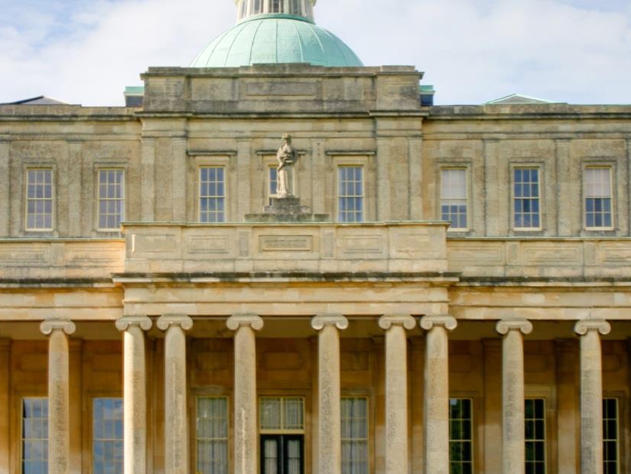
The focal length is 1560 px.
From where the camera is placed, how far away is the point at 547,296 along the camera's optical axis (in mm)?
39350

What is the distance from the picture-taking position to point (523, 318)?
39247 mm

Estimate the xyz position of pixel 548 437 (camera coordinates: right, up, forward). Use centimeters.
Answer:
(655, -562, 4386)

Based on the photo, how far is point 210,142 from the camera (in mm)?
44145

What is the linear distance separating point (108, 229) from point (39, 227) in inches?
77.9

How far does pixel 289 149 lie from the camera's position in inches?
1567

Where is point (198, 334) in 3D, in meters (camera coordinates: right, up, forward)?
(-3.15, -2.63, 41.80)

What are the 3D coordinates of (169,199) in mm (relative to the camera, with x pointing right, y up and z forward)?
(-4127, 1070, 43907)

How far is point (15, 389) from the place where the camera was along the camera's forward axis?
43120 millimetres

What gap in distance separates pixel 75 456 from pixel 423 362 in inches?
389

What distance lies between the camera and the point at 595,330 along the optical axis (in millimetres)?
39307

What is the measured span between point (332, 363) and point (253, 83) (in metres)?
10.0

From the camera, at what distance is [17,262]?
1539 inches

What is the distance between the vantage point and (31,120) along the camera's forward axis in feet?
146

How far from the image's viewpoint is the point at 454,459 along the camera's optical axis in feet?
144

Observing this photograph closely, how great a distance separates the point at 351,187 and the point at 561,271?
7.64 metres

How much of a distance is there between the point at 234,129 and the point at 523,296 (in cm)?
1009

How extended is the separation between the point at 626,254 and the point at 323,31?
14.6m
